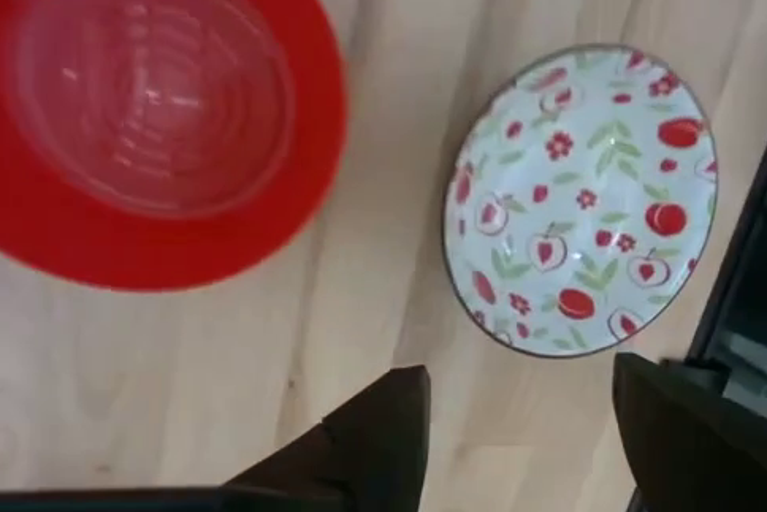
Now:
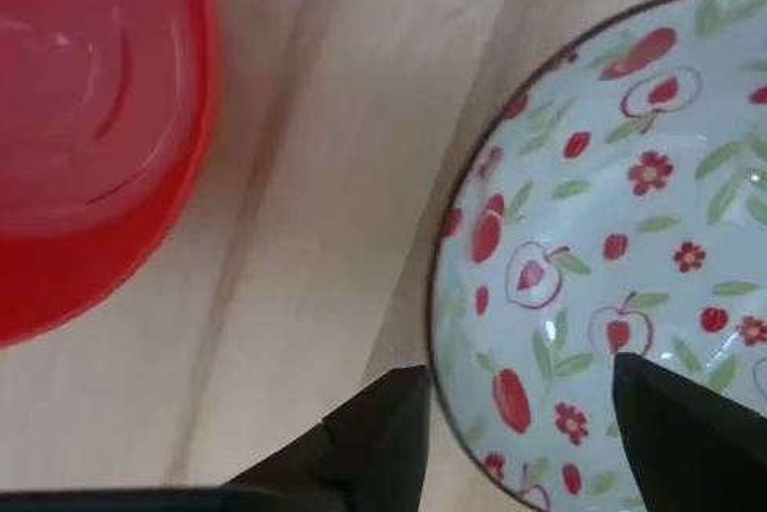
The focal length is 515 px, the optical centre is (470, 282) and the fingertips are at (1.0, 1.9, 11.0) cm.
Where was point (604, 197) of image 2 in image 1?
[532, 162]
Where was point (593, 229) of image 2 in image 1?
[526, 182]
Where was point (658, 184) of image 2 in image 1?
[564, 153]
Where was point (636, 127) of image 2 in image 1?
[549, 118]
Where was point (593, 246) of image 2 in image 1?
[527, 194]
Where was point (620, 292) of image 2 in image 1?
[545, 223]
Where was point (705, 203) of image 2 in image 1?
[594, 164]
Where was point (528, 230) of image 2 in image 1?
[486, 184]
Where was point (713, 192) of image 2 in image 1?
[598, 156]
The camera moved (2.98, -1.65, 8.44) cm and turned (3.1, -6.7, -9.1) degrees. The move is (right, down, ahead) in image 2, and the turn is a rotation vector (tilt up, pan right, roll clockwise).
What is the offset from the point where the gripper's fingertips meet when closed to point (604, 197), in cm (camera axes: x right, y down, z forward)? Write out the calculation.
Match in image 1: (532, 162)
Lens distortion: small
Corrected for the turn = (532, 162) rotated by (-3.1, 6.7, 9.1) degrees = (609, 205)
Shift in y = 205 - 197 = 8 px, too small to triangulate
Depth: about 14.7 cm
Right of the camera = (x - centre x) * depth / focal length = (604 - 470) * 14.7 / 515 = 3.8 cm
Down from the camera = (y - centre y) * depth / focal length = (197 - 282) * 14.7 / 515 = -2.4 cm
Offset = (right, down, depth) - fingertips = (3.8, -2.4, 14.7) - (1.0, 1.9, 11.0) = (2.8, -4.3, 3.7) cm
Between the fingers? no
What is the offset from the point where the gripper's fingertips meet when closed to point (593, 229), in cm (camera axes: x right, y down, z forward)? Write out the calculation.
Match in image 1: (526, 182)
Lens distortion: small
Corrected for the turn = (526, 182) rotated by (-3.1, 6.7, 9.1) degrees = (600, 224)
Shift in x = 600 - 593 = 7 px, too small to triangulate
Depth: about 15.0 cm
Right of the camera = (x - centre x) * depth / focal length = (593 - 470) * 15.0 / 515 = 3.6 cm
Down from the camera = (y - centre y) * depth / focal length = (229 - 282) * 15.0 / 515 = -1.5 cm
Offset = (right, down, depth) - fingertips = (3.6, -1.5, 15.0) - (1.0, 1.9, 11.0) = (2.6, -3.4, 4.0) cm
Between the fingers? no
